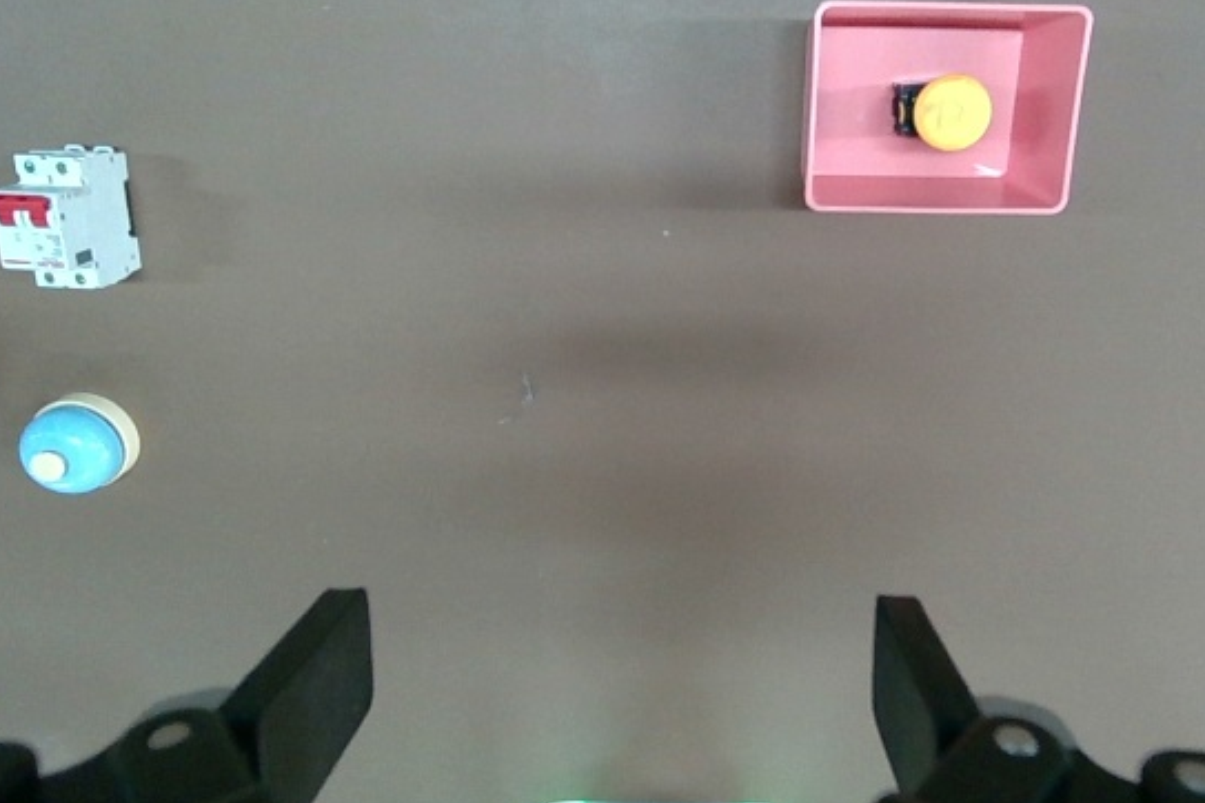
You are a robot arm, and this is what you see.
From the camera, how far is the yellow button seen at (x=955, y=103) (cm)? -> 43.7 cm
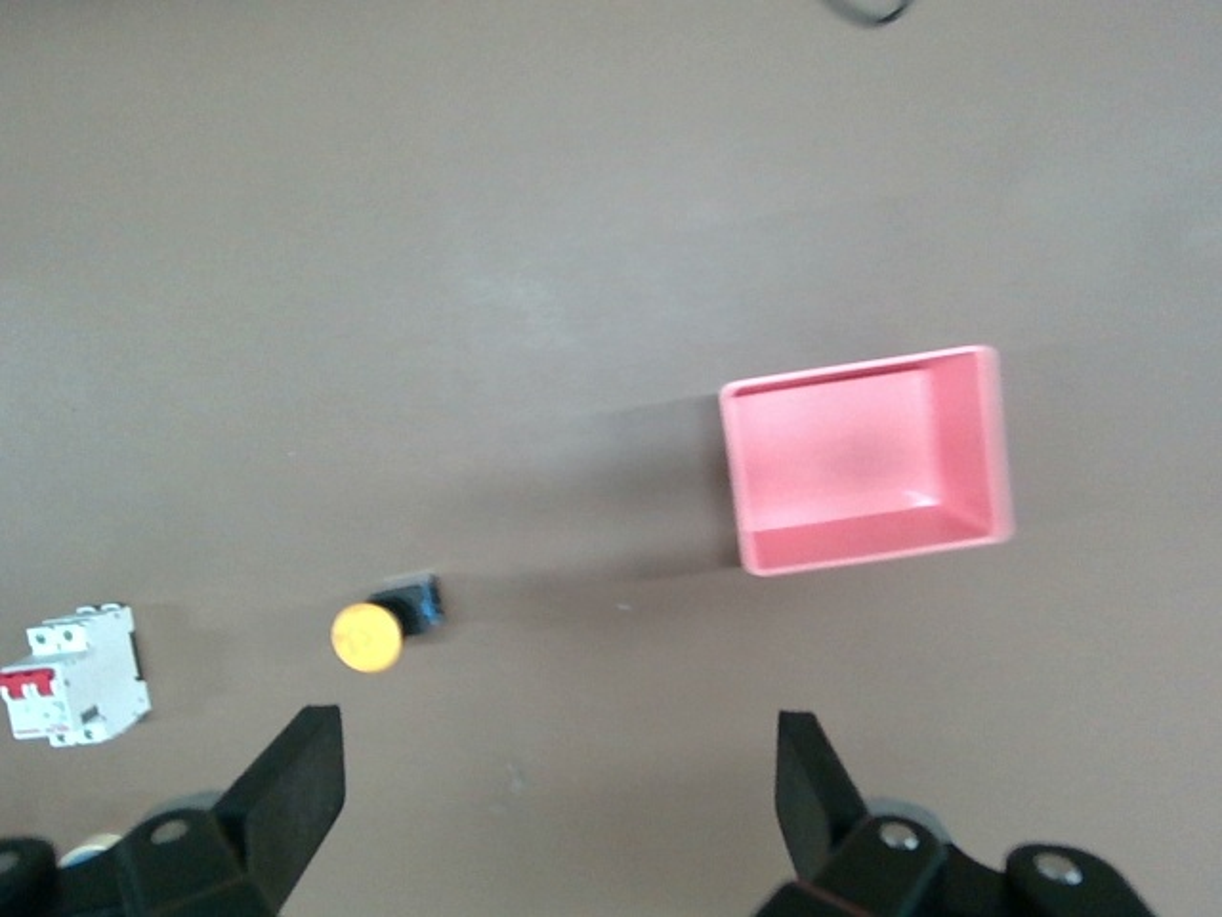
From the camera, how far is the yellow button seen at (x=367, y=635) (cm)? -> 40.9 cm
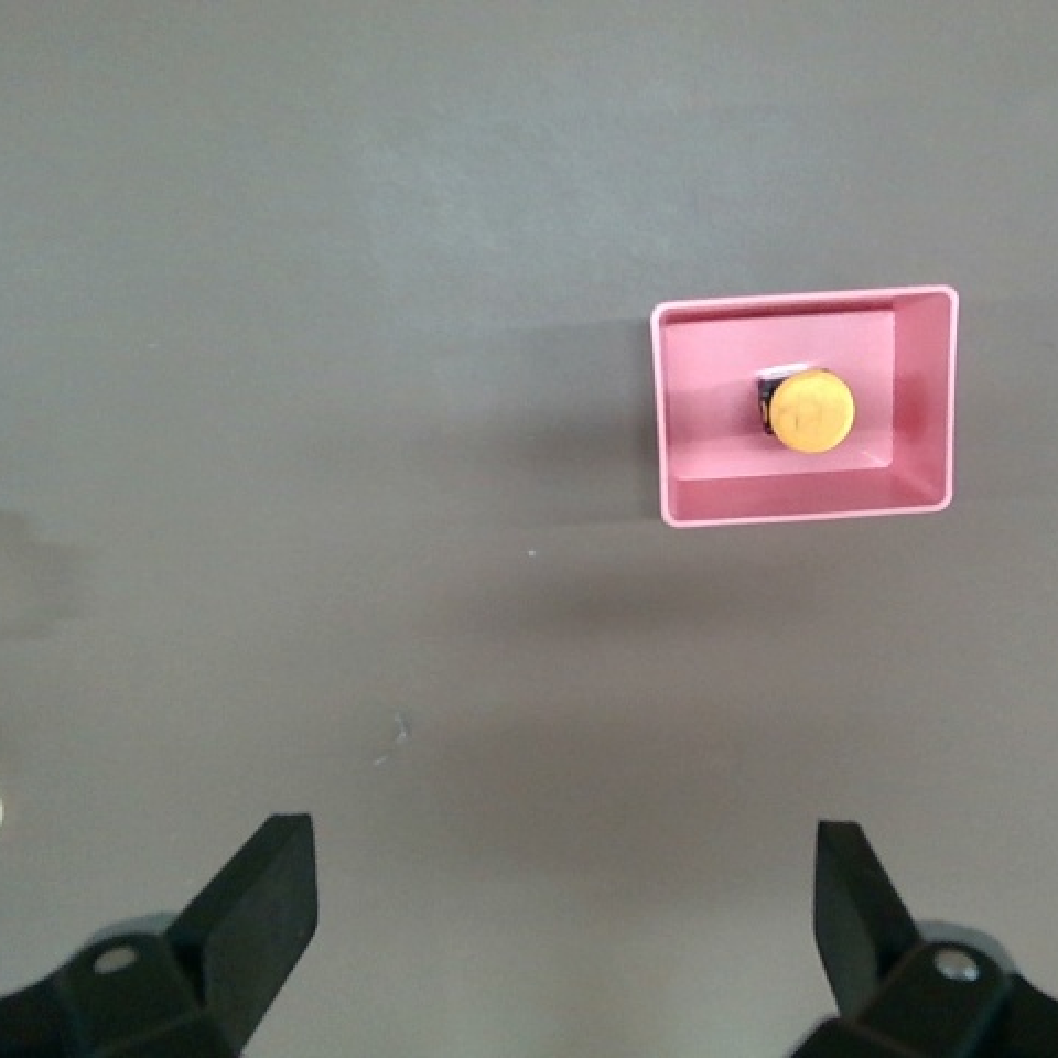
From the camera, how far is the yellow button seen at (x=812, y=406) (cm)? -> 39.7 cm
